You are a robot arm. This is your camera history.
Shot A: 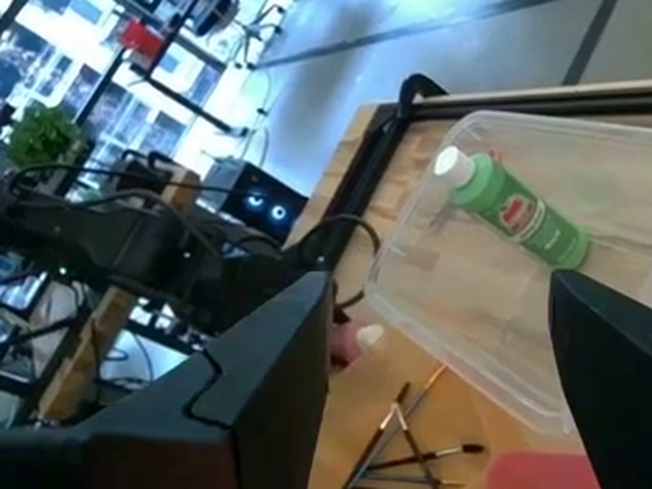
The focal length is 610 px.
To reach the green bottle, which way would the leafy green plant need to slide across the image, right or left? Right
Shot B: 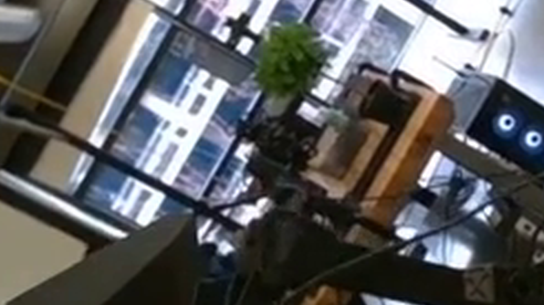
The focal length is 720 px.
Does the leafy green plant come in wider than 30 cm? Nope
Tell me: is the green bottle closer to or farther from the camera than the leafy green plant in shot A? Closer
